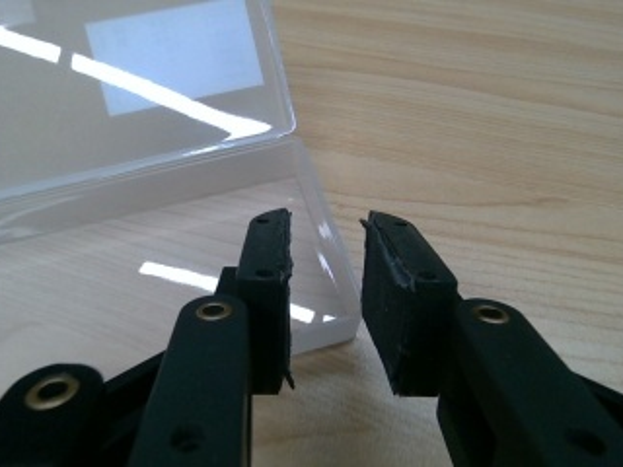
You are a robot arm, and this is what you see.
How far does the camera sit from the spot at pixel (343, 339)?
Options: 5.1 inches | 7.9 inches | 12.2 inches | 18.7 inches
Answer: 5.1 inches
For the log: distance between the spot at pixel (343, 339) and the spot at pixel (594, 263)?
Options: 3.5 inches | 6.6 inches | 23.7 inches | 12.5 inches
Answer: 3.5 inches
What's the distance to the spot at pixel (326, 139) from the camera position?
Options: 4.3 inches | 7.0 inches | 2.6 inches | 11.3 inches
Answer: 7.0 inches
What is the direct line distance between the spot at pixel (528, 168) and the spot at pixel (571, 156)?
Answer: 0.8 inches
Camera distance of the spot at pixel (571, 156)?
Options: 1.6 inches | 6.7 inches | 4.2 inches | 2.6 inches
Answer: 6.7 inches
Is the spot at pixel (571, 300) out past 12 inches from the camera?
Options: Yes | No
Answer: No
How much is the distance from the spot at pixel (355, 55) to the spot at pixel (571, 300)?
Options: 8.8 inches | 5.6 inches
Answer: 5.6 inches
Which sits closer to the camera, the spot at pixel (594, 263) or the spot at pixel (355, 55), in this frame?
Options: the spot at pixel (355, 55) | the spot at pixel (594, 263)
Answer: the spot at pixel (594, 263)
